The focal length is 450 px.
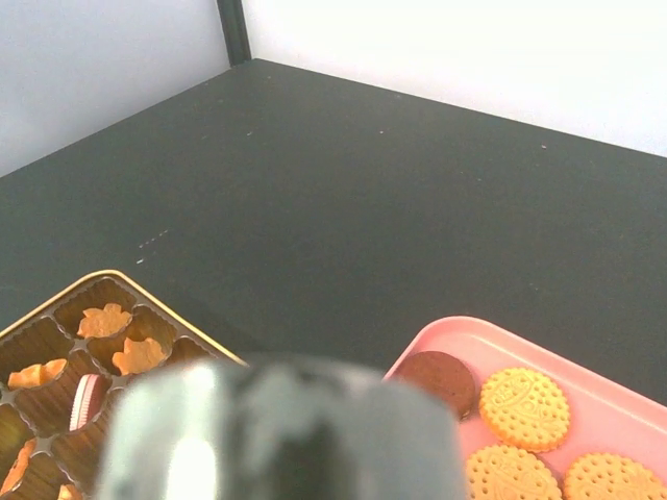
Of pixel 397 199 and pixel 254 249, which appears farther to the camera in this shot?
pixel 397 199

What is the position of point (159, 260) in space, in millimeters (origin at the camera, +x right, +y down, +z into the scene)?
(-150, 9, 383)

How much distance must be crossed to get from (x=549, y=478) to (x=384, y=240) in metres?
0.21

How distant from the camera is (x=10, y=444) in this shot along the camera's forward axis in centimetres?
23.4

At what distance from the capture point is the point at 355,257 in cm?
37.0

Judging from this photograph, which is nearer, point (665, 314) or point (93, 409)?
point (93, 409)

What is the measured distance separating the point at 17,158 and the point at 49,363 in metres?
0.45

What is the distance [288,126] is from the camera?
0.55 metres

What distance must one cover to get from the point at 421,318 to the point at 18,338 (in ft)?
0.85

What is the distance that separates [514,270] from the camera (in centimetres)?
34.9

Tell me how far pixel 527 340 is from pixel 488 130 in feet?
0.94

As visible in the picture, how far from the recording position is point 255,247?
0.39 meters

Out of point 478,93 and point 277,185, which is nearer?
point 277,185

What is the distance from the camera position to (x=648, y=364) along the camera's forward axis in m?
0.28

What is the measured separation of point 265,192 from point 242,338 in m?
0.18

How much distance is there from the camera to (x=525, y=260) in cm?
35.6

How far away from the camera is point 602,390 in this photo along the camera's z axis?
0.864 feet

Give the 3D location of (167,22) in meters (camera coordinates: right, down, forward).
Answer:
(-0.253, -0.347, 0.672)

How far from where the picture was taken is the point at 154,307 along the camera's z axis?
271 mm

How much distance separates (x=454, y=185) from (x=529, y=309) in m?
0.15

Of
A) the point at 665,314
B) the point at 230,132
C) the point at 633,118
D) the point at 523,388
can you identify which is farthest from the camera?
the point at 230,132

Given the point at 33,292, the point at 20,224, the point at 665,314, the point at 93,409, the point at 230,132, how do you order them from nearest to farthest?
the point at 93,409, the point at 665,314, the point at 33,292, the point at 20,224, the point at 230,132

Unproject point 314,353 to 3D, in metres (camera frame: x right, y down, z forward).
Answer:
(-0.013, 0.070, 0.303)
